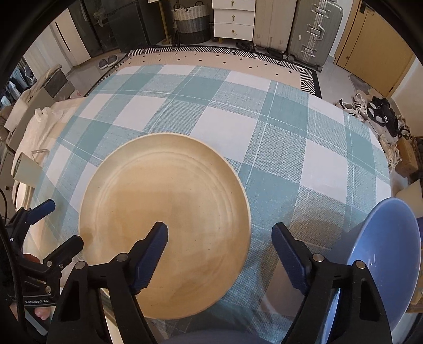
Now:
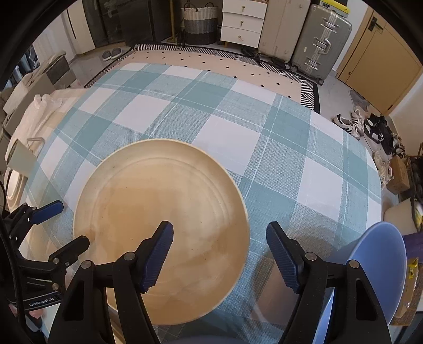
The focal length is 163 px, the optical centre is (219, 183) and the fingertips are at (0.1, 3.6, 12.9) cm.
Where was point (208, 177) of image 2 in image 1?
[207, 167]
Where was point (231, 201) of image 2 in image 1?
[231, 189]
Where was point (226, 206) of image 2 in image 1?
[227, 194]
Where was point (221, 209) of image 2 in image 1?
[222, 198]
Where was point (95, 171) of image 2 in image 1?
[96, 172]
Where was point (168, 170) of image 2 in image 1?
[166, 164]
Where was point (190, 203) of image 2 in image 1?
[190, 194]
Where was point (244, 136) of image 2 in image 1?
[241, 124]
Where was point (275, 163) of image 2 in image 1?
[275, 148]
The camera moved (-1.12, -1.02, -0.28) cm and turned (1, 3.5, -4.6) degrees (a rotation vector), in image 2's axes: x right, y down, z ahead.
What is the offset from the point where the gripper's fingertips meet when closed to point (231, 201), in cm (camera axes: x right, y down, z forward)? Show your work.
Same point in image 1: (231, 189)
Lens distortion: small
With the camera's turn undone = (231, 189) rotated by (-1, -3.5, 4.6) degrees = (220, 192)
Parallax in x = 220 - 231 = -11 px
Pixels from centre = 220 - 219 = 1 px
Depth = (focal length · move right - pixels from centre · move ahead) / parallax = (163 · (-1.12) - 1 · (-0.28)) / (-11) = (-182.56 - (-0.28)) / (-11) = -182.28 / (-11) = 16.6 cm
Right of the camera = (x - centre x) · depth / focal length = (231 - 219) · 16.6 / 163 = 1.2 cm
Down from the camera = (y - centre y) · depth / focal length = (201 - 183) · 16.6 / 163 = 1.8 cm
From the fingertips = (right, down, depth) - fingertips = (1.2, 1.8, 16.6) - (0.1, 3.6, 12.9) = (1.1, -1.8, 3.7) cm
Between the fingers? no
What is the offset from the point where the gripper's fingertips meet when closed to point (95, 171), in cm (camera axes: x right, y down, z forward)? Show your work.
Same point in image 1: (96, 172)
Lens distortion: large, but it mostly cancels out here
With the camera's turn undone = (96, 172) rotated by (-1, -3.5, 4.6) degrees = (81, 164)
Parallax in x = 81 - 95 = -14 px
Pixels from centre = 81 - 219 = -138 px
Depth = (focal length · move right - pixels from centre · move ahead) / parallax = (163 · (-1.12) - (-138) · (-0.28)) / (-14) = (-182.56 - 38.64) / (-14) = -221.2 / (-14) = 15.8 cm
Right of the camera ≈ -15.3 cm
Down from the camera ≈ -1.5 cm
From the fingertips = (right, down, depth) - fingertips = (-15.3, -1.5, 15.8) - (0.1, 3.6, 12.9) = (-15.4, -5.1, 2.9) cm
Between the fingers? no
